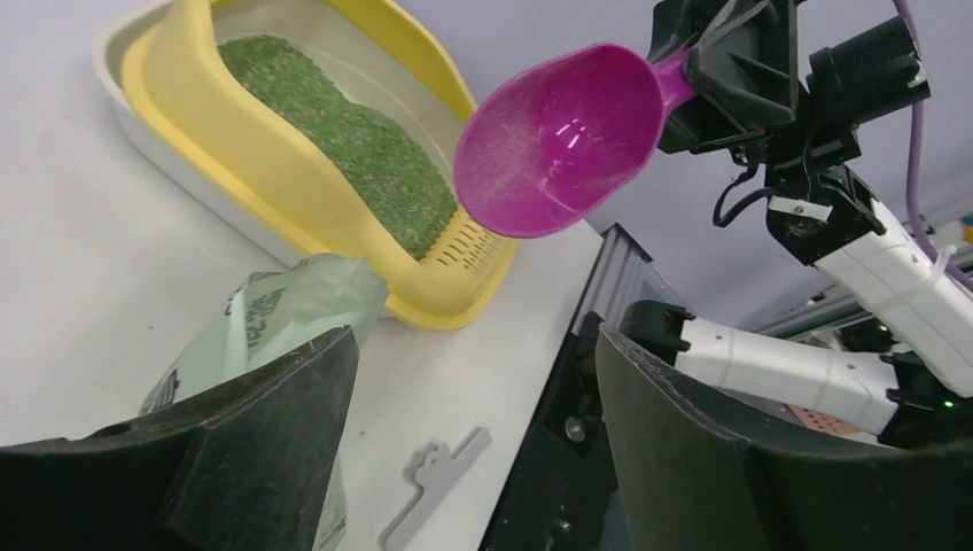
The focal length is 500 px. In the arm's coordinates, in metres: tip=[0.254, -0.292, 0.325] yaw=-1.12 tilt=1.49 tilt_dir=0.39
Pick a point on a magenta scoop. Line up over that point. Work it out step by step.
Magenta scoop: at (559, 140)
Where the gripper would land: (247, 493)
Error right in the picture ≈ 0.034 m
Error up in the picture ≈ 0.103 m
Picture right, in the arm's axes = (cos(yaw), sin(yaw)) = (cos(-1.12), sin(-1.12)) = (0.436, -0.900)
Picture up, in the arm's axes = (-sin(yaw), cos(yaw)) = (0.900, 0.436)
Move = error right × picture right + error up × picture up = 0.034 × (0.436, -0.900) + 0.103 × (0.900, 0.436) = (0.108, 0.014) m
Target = tip + move = (0.254, -0.292) + (0.108, 0.014) = (0.362, -0.278) m
Distance to move = √(0.108² + 0.014²) = 0.109 m
Already lined up (within 0.02 m)? 0.109 ≥ 0.02, so no
